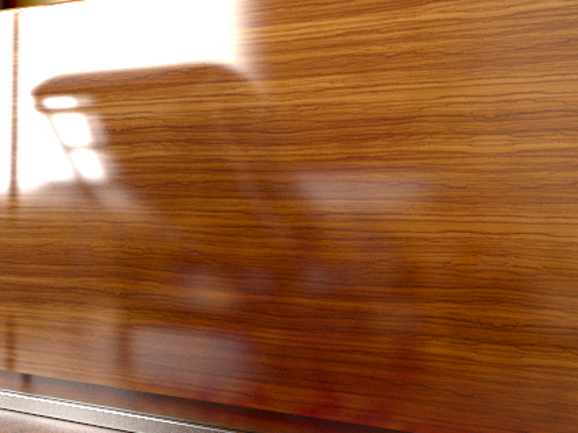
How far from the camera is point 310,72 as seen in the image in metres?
2.21

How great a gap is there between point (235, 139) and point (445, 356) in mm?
567

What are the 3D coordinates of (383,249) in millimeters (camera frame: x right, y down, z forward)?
(161, 54, 2136)

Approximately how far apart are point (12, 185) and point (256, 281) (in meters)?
0.70

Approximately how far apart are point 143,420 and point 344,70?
2.73 feet

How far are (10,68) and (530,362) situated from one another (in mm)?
1341

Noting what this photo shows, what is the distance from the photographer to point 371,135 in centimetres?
214

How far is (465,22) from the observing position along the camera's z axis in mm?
2029

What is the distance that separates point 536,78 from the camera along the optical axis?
1.96m

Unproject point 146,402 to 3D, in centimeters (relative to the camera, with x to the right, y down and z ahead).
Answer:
(-29, 37, 250)

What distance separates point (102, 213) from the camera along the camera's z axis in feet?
8.27

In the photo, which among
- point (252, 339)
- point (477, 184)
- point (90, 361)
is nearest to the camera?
point (477, 184)

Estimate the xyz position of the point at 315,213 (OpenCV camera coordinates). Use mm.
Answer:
(47, -8, 2214)

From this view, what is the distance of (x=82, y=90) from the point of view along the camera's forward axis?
255cm

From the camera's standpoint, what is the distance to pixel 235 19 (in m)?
2.31

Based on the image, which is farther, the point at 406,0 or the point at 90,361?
the point at 90,361

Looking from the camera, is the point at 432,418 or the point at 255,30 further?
the point at 255,30

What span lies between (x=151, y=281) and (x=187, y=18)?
532 mm

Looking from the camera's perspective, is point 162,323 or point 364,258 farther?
point 162,323

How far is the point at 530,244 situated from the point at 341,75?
451 mm

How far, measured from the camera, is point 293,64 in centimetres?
223

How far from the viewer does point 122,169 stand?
2.49 metres

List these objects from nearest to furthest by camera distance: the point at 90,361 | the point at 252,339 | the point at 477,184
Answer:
the point at 477,184
the point at 252,339
the point at 90,361
